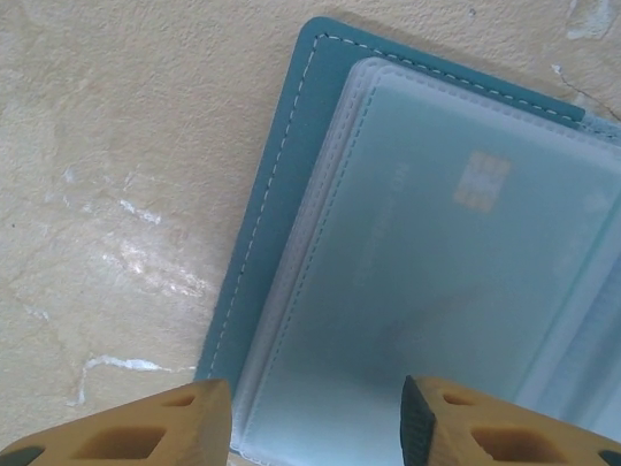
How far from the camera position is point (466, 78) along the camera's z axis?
92mm

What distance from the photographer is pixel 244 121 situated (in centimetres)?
10.1

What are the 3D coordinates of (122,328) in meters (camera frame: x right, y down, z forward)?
(-0.048, 0.024, 0.116)

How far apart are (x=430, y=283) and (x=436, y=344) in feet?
0.048

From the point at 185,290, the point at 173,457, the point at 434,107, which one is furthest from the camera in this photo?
the point at 185,290

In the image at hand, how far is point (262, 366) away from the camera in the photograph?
10.9cm

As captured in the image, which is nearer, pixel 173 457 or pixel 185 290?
pixel 173 457

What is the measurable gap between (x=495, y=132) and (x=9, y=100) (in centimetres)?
10.8

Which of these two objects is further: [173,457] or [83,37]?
[83,37]

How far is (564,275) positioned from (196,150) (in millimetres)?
85

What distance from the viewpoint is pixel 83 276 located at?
4.48 inches

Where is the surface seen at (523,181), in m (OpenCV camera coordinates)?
(0.043, -0.011, 0.091)

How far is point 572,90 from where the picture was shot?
0.092 metres

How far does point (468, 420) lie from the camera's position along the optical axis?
72mm

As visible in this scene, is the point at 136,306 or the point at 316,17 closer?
the point at 316,17

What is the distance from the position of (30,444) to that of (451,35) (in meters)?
0.103

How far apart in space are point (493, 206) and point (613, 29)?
4.2 cm

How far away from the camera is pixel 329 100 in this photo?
0.313 feet

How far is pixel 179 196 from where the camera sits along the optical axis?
106 mm

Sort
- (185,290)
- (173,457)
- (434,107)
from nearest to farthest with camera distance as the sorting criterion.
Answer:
(173,457), (434,107), (185,290)

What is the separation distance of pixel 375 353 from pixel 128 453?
5.5cm

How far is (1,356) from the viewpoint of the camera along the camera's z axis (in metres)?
0.122

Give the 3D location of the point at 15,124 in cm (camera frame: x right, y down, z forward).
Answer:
(-6.9, -2.5, 10.7)
